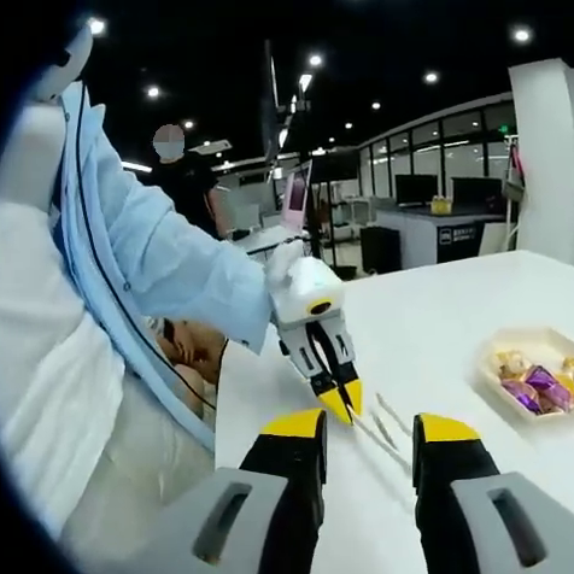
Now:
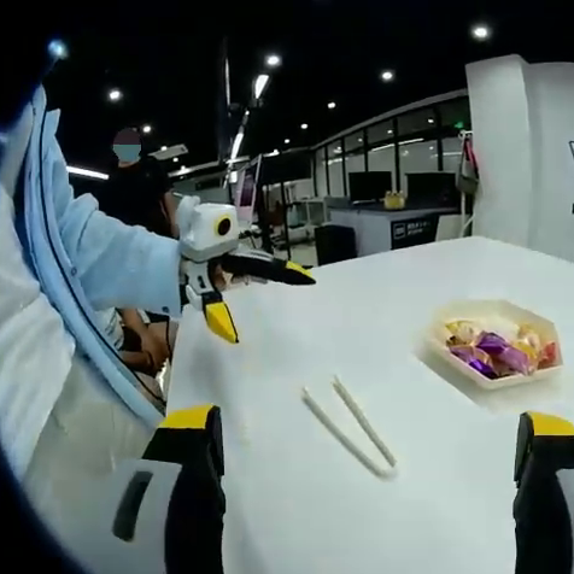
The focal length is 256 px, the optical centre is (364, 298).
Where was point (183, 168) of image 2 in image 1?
[227, 163]
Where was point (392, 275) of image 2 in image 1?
[444, 292]
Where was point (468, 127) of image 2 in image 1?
[513, 131]
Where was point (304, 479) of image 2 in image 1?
[358, 500]
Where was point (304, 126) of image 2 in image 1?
[348, 125]
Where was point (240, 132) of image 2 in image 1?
[284, 129]
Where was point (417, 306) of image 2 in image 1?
[469, 330]
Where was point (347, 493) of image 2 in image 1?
[398, 515]
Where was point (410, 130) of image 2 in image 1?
[455, 133]
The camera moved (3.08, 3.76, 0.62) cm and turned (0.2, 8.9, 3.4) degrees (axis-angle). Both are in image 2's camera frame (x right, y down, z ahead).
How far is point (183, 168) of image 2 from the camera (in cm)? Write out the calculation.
Same point in image 1: (227, 163)
Lens distortion: too large to triangulate
Depth by eye: about 410.7 cm
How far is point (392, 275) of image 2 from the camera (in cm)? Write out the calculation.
Same point in image 1: (444, 292)
Lens distortion: small
With the camera's turn undone = (444, 292) rotated by (-0.2, -8.9, -3.4) degrees = (402, 290)
Disparity in y = 290 - 275 = 15 px
Pixels from centre = 290 - 298 = -8 px
Depth = (focal length * move down - pixels from centre * move ahead) / disparity = (256 * 3.76 - (-8) * 0.62) / 15 = (962.56 - (-4.96)) / 15 = 967.52 / 15 = 64.5 cm
